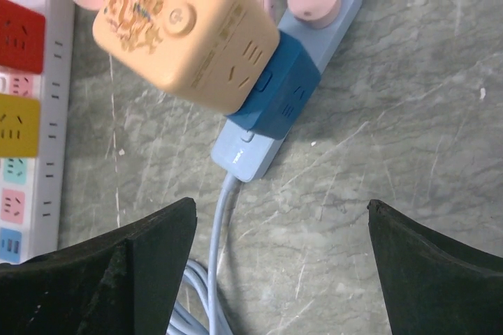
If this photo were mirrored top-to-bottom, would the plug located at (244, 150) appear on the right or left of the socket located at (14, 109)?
right
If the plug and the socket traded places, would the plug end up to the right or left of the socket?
left
